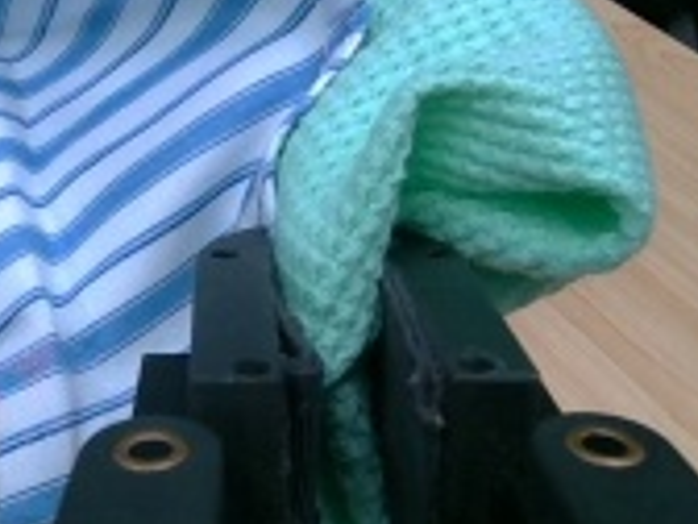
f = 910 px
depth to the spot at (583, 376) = 33.3 cm
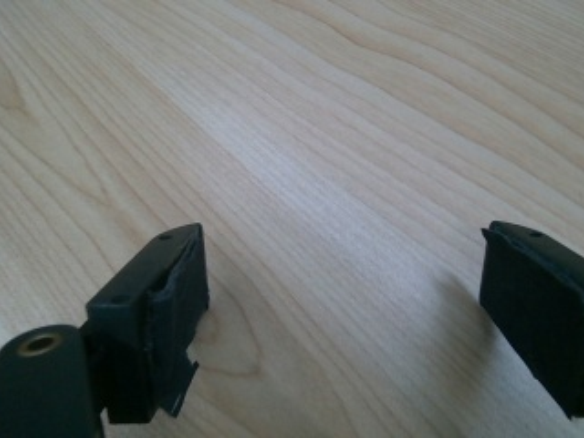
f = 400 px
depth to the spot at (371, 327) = 10.1 cm
